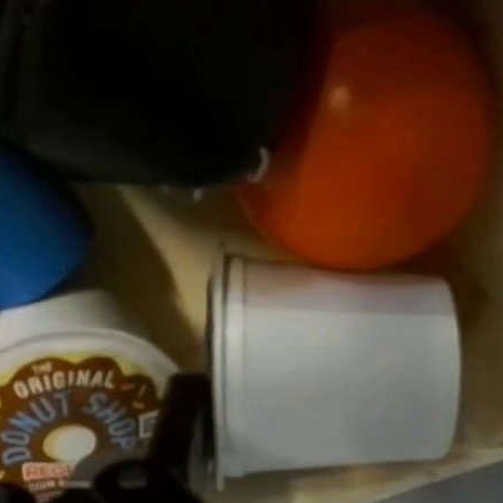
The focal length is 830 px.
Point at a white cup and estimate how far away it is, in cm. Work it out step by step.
Position in the image: (335, 344)
Edge pixels: (211, 368), (458, 352)
Size in the image = √((458 − 211)² + (368 − 352)²) = 248 px
Actual size ≈ 4.7 cm
Depth = focal length × actual size ÷ size in the image = 830 × 4.7 ÷ 248 = 15.7 cm
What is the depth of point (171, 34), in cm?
12.4
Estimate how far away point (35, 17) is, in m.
0.12
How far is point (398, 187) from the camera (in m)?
0.15
